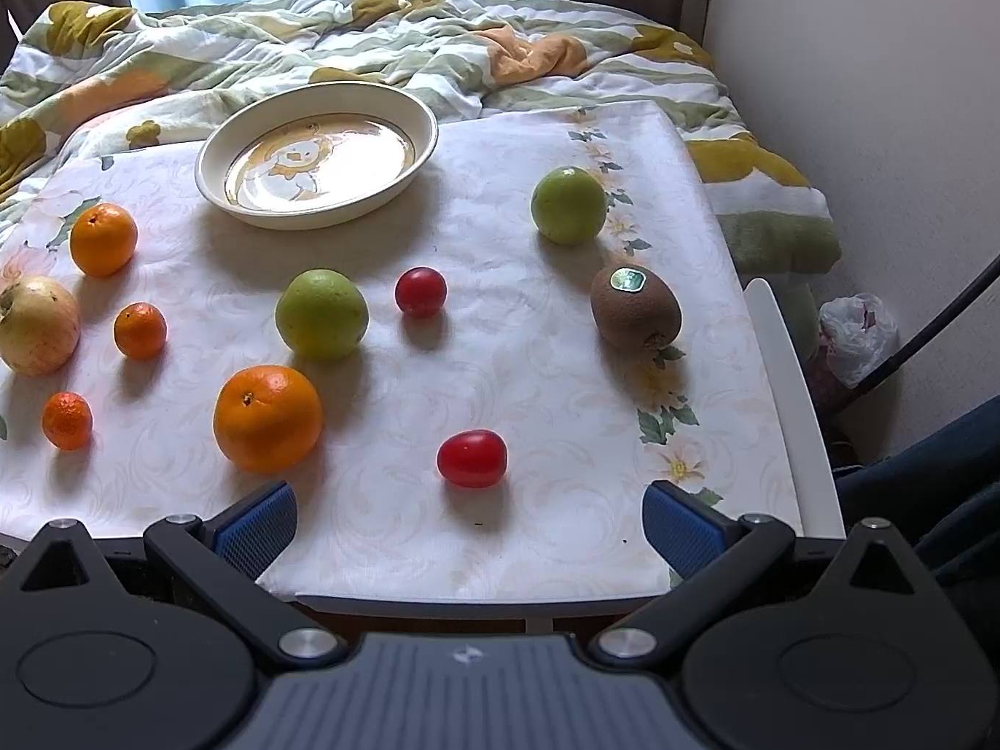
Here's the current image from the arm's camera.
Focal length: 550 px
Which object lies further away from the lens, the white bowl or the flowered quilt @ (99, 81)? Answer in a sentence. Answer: That would be the flowered quilt.
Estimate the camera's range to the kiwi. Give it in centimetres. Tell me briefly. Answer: Looks like 30.0 cm.
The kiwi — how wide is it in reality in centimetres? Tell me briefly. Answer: Just about 5.2 cm.
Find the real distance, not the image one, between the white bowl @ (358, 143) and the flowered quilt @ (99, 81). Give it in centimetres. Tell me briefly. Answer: Somewhere around 79.2 cm.
